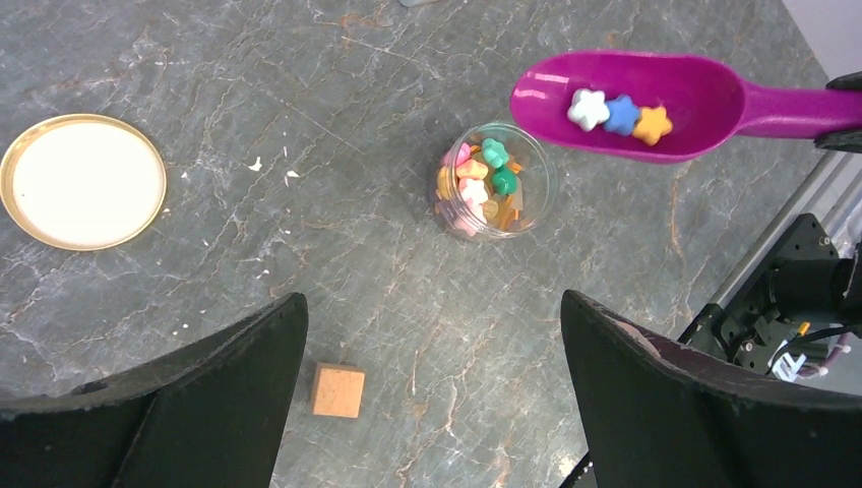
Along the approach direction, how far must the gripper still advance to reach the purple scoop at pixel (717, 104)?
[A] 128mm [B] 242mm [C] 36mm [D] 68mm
A

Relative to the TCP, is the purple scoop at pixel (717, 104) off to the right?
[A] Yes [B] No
A

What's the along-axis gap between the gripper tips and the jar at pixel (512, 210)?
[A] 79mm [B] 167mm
B

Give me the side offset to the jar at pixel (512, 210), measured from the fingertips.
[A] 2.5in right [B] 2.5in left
A

